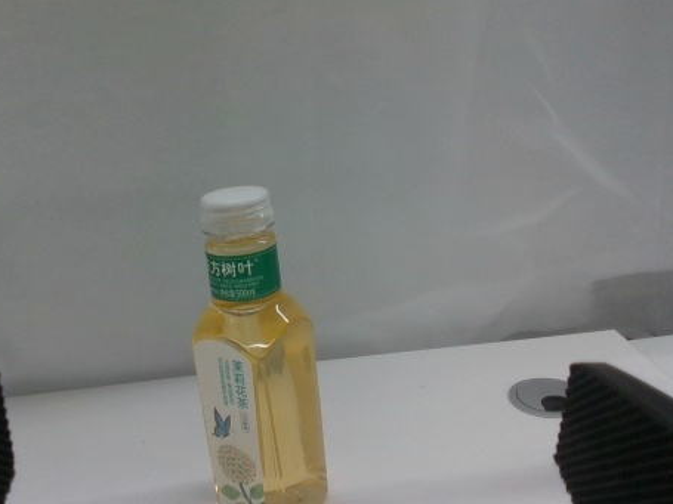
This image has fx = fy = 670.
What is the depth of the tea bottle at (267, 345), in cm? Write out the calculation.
True size ~ 7.0 cm
Endpoints: (192, 352), (313, 341)
Size in the image = sqrt((313 - 192)**2 + (352 - 341)**2) = 121 px
Distance = focal length * true size / size in the image = 670 * 7.0 / 121 = 38.8 cm
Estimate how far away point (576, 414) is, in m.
0.113
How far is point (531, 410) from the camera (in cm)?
48.9
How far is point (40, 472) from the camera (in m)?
0.498
